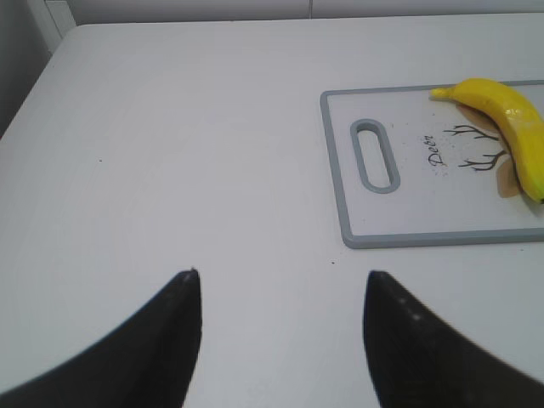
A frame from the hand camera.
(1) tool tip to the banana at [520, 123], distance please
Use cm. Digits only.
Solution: 41.1
